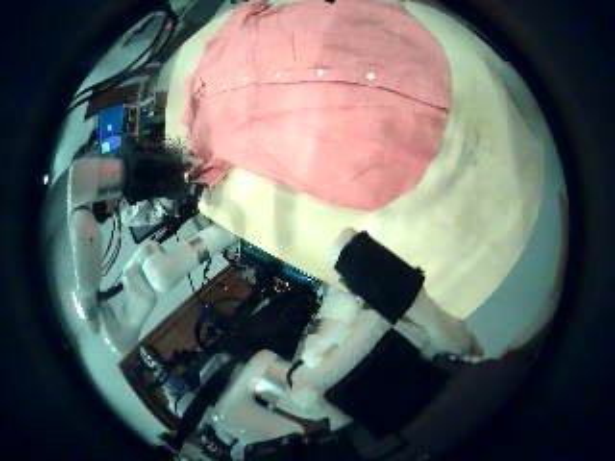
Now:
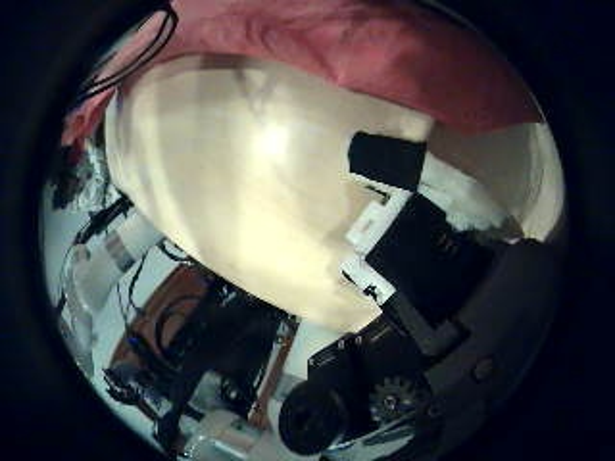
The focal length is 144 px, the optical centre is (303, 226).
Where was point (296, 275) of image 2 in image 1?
[327, 250]
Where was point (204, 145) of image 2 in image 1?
[297, 200]
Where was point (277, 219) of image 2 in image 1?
[322, 226]
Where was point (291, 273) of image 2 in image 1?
[325, 249]
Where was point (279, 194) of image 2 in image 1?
[324, 218]
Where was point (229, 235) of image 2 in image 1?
[300, 234]
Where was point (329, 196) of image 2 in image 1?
[338, 218]
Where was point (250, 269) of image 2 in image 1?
[306, 251]
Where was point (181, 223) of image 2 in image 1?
[268, 230]
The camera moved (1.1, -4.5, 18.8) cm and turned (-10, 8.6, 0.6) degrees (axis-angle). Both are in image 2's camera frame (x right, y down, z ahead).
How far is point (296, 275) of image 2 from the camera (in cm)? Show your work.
Same point in image 1: (327, 250)
Lens distortion: small
Without the rotation = (327, 250) rotated by (10, -8.6, -0.6) degrees = (305, 224)
Disparity in y = 224 - 275 = -51 px
Pixels from centre = 224 - 226 = -2 px
Depth = (focal length * move down - pixels from centre * move ahead) / disparity = (144 * (-4.5) - (-2) * 18.8) / (-51) = (-648 - (-37.6)) / (-51) = -610.4 / (-51) = 12.0 cm
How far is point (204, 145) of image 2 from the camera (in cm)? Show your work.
Same point in image 1: (297, 200)
Lens distortion: too large to triangulate
Depth by eye: about 7.4 cm
